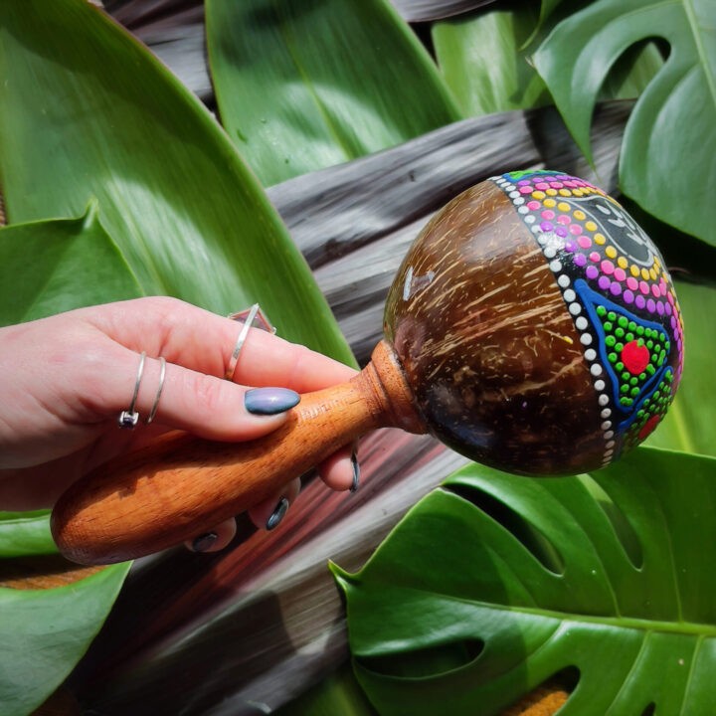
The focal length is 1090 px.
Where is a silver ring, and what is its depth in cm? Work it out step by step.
Pixel: (130, 411)
Opposite edges: (126, 427), (144, 351)
Span in the image = √((144 - 126)² + (427 - 351)²) = 78 px
Actual span ≈ 2.2 cm
Depth = focal length × actual span / span in the image = 1090 × 2.2 / 78 = 30.7 cm
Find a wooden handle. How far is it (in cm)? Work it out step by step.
Pixel: (219, 470)
Opposite edges: (58, 542), (407, 390)
Span in the image = √((407 - 58)² + (542 - 390)²) = 381 px
Actual span ≈ 11.2 cm
Depth = focal length × actual span / span in the image = 1090 × 11.2 / 381 = 32.0 cm
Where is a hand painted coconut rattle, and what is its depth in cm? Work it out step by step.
Pixel: (449, 365)
Opposite edges: (57, 539), (663, 266)
Span in the image = √((663 - 57)² + (539 - 266)²) = 665 px
Actual span ≈ 18.8 cm
Depth = focal length × actual span / span in the image = 1090 × 18.8 / 665 = 30.8 cm
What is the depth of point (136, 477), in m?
0.317
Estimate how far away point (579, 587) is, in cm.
41.6
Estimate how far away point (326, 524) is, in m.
0.441
